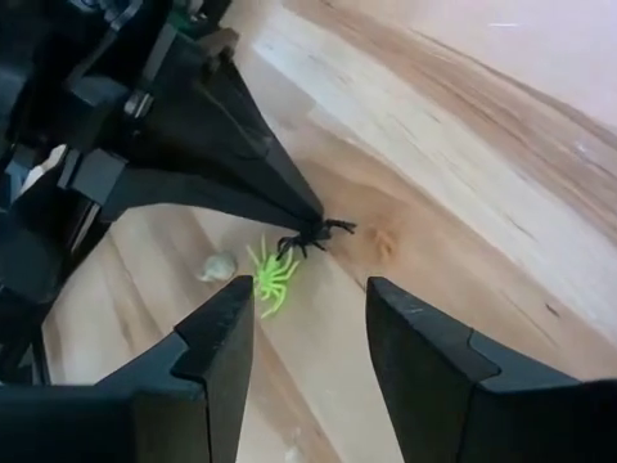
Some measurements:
the yellow-green spider near <274, 269> side relative to gripper (left/right): left
forward gap from the jaw tips along the approach axis to the yellow-green spider near <274, 269> (m): 0.068
the black spider near <314, 236> distance (gripper tips) (m): 0.061
